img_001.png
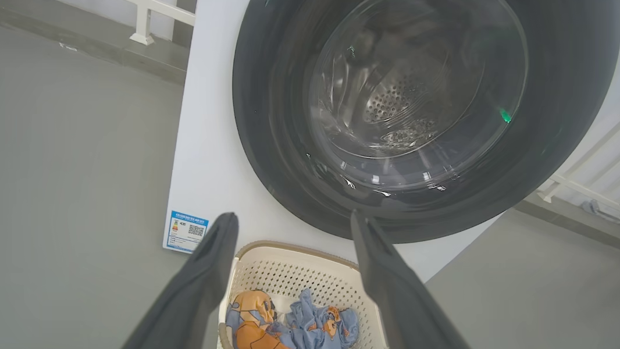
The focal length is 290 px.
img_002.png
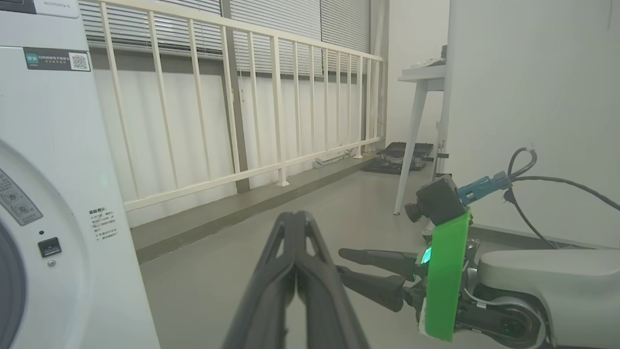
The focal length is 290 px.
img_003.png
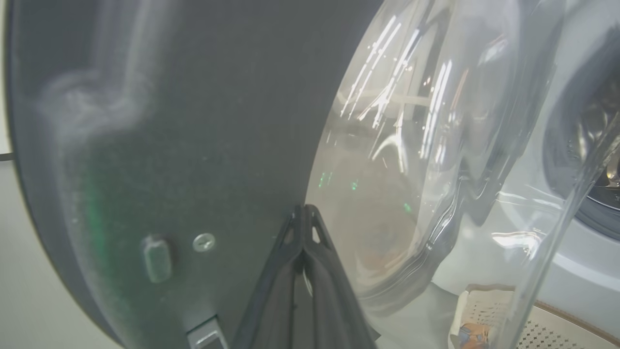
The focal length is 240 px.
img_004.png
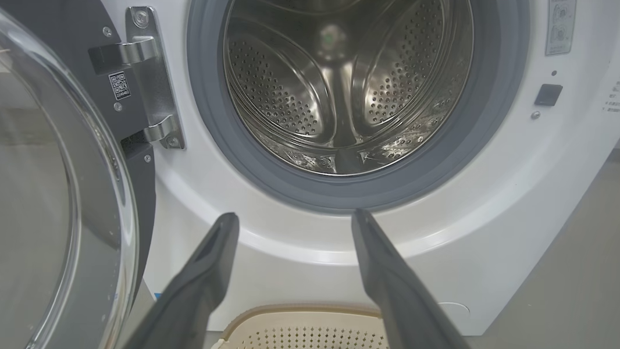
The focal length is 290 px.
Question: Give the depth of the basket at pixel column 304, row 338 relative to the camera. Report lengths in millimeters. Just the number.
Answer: 455

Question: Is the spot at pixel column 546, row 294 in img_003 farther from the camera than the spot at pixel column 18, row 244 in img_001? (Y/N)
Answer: N

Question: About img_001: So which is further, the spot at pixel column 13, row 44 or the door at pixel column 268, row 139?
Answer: spot at pixel column 13, row 44

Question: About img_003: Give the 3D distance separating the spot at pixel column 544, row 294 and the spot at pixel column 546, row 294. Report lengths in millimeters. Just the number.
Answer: 4

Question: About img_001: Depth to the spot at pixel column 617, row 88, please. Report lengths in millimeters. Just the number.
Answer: 396

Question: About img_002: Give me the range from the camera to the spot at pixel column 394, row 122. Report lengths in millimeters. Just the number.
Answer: 2667

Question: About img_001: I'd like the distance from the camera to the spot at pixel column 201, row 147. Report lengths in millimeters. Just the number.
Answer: 416

